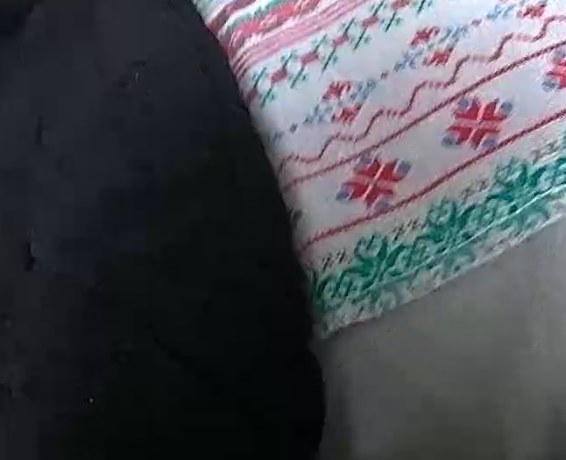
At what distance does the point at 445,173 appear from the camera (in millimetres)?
120

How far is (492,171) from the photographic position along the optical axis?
4.45 inches

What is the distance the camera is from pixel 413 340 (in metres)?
0.111

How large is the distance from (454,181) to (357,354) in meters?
0.045

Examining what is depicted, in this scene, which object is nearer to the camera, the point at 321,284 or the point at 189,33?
the point at 321,284

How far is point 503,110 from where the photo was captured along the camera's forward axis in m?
0.116

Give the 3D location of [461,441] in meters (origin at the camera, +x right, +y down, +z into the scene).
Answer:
(0.038, 0.041, 0.100)

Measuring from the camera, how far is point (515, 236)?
0.344ft

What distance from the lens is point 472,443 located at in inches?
3.88

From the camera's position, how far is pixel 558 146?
10.4 centimetres

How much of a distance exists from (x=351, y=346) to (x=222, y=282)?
33 millimetres

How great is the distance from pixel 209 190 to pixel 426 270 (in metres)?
0.059

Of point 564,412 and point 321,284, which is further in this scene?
point 321,284

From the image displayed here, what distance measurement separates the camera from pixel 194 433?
0.105 meters

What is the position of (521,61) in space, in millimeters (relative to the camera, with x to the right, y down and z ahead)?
(58, -43, 117)

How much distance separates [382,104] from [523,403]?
0.082 meters

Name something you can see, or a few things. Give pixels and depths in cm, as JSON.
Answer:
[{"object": "patterned blanket", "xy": [534, 42], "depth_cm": 11.7}]

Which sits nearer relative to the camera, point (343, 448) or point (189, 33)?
point (343, 448)
